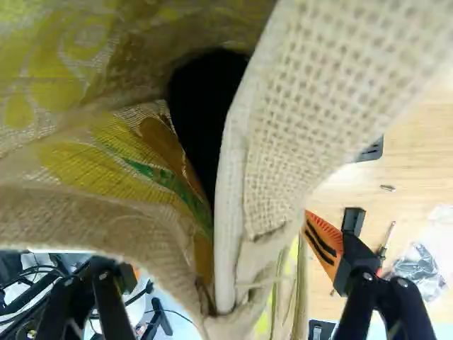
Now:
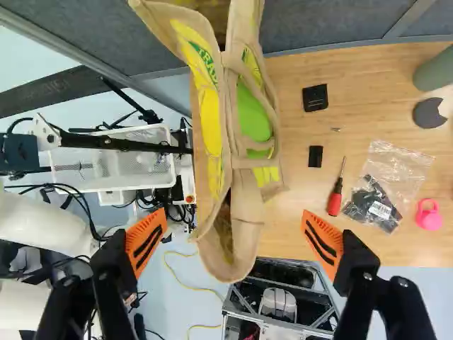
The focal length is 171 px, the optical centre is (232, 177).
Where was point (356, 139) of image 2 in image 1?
[415, 201]
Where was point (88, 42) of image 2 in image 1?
out of view
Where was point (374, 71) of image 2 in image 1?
out of view
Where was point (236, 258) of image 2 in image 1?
out of view
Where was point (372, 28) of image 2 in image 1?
out of view
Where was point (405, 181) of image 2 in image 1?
out of view
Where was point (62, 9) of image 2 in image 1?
out of view
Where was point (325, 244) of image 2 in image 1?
on the gripper
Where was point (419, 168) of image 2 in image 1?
out of view
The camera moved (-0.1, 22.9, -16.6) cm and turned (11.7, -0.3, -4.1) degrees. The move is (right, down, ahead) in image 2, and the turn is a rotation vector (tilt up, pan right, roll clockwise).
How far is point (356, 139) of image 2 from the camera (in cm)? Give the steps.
Same point in image 1: (415, 201)
Lens distortion: small
Without the rotation = (415, 201) rotated by (-11.7, 0.3, 4.1) degrees = (424, 253)
Shift in y = 253 - 139 = 114 px
Pixels from centre = 253 - 177 = 76 px
Depth = (focal length * move down - pixels from centre * move ahead) / shift = (171 * 22.9 - 76 * (-16.6)) / 114 = (3915.9 - (-1261.6)) / 114 = 5177.5 / 114 = 45.4 cm
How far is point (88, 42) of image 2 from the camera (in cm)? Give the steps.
Same point in image 1: out of view, so can't triangulate
Estimated depth ≈ 42.3 cm
